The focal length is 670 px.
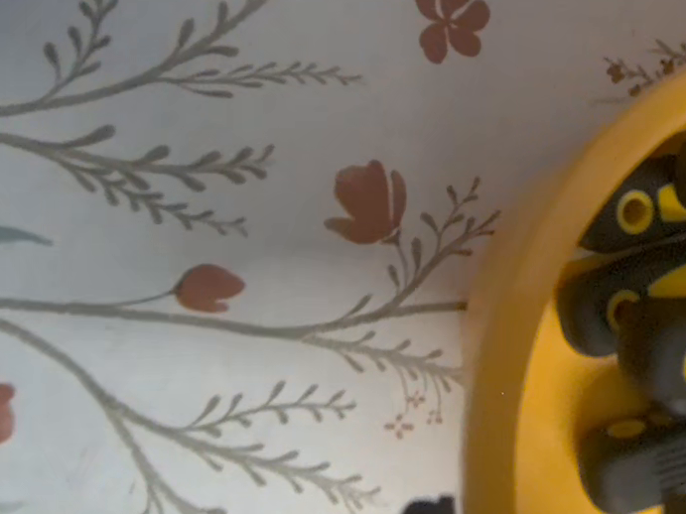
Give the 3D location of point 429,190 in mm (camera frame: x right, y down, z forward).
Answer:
(18, -13, 138)

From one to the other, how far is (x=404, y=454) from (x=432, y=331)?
0.076 feet

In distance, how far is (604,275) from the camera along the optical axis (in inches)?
4.71

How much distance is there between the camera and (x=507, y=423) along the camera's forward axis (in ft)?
0.228

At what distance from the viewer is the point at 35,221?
0.138 meters

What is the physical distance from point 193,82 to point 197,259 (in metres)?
0.031

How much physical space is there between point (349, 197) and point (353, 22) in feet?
0.108

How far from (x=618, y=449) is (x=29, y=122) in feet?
0.396

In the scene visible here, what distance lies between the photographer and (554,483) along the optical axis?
0.445 ft

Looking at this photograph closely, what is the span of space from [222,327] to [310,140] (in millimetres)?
36

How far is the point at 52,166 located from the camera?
137mm

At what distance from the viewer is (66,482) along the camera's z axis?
0.142 meters

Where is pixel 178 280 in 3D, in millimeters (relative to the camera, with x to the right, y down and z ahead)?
(-28, 3, 139)

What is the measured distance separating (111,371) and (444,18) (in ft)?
0.284

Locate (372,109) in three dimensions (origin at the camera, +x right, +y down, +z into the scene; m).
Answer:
(0.006, -0.028, 0.136)

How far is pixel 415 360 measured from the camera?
14.1cm

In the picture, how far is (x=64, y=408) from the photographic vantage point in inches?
5.55

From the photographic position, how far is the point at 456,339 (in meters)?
0.141
